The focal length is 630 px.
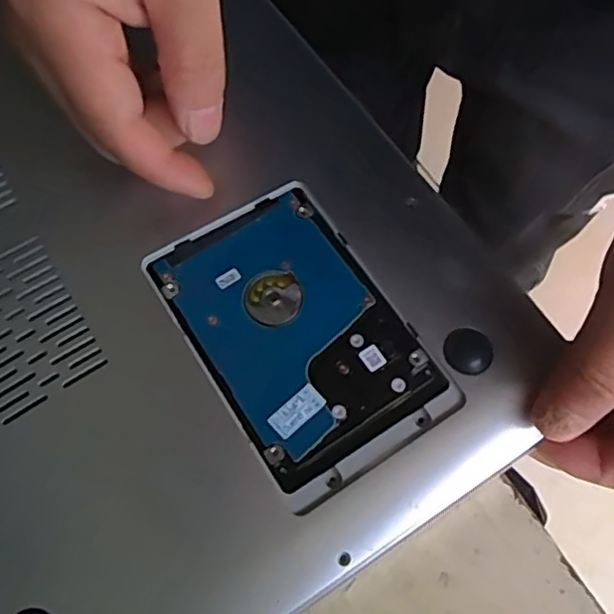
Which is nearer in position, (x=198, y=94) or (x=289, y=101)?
(x=198, y=94)

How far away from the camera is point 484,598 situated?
22.1cm

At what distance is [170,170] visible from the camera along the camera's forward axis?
22.8 centimetres

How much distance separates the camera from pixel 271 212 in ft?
0.850

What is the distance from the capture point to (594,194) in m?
0.542

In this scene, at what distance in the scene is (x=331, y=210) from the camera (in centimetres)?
25.9

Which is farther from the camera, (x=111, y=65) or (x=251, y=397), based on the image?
(x=251, y=397)

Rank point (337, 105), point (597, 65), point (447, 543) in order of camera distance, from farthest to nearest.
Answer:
point (597, 65)
point (337, 105)
point (447, 543)

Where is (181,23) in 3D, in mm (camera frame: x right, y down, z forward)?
(-41, -93, 208)

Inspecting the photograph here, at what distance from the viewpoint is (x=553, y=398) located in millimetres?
209

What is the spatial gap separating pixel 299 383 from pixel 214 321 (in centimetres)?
4.1

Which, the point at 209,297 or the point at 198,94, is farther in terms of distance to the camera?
the point at 209,297

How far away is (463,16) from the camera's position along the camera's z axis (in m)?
0.407

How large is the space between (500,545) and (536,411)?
0.051 m

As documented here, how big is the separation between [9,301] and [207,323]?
74mm

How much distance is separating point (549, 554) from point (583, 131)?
0.350 meters

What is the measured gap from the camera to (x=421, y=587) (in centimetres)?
22.2

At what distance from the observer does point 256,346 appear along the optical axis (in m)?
0.236

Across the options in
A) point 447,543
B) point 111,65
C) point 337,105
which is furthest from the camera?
point 337,105

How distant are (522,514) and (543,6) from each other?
0.312 m

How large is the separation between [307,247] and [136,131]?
0.257 ft

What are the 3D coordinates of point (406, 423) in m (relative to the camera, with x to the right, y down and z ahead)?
(0.035, 0.041, 0.224)

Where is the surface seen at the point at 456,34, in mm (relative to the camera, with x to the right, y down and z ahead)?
(99, -181, 420)
